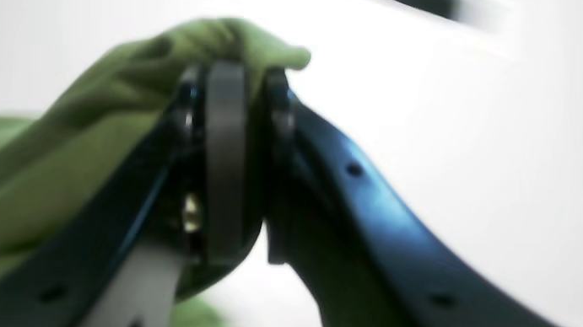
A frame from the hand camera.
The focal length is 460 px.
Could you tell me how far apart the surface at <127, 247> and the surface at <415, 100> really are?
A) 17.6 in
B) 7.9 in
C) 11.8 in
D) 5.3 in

A

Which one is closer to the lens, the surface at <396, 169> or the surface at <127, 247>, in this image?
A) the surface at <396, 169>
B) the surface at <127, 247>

B

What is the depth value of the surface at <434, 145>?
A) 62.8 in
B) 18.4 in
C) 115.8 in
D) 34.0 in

B

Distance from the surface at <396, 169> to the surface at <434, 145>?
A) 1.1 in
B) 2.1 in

B

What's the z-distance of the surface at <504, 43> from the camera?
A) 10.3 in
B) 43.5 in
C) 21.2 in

C

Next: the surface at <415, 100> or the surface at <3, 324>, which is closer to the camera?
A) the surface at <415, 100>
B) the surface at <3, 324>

B

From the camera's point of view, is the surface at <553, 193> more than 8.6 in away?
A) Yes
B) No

A

